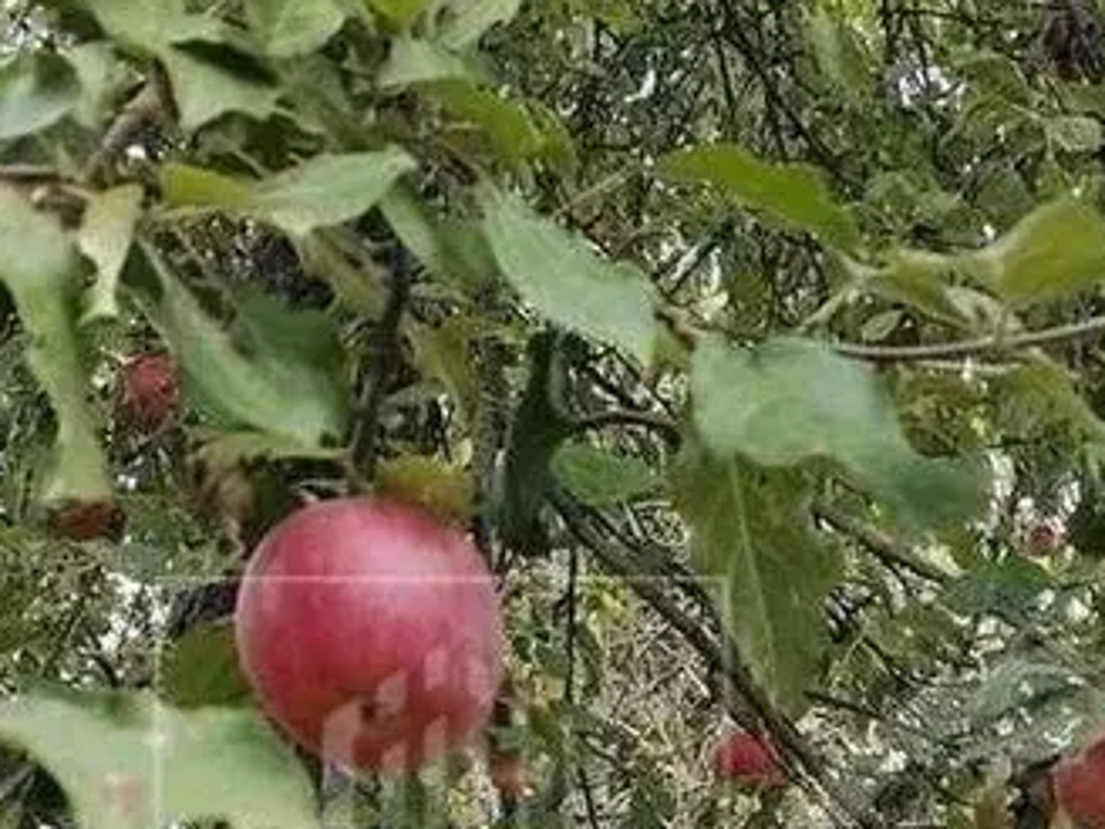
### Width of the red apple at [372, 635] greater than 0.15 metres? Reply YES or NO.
NO.

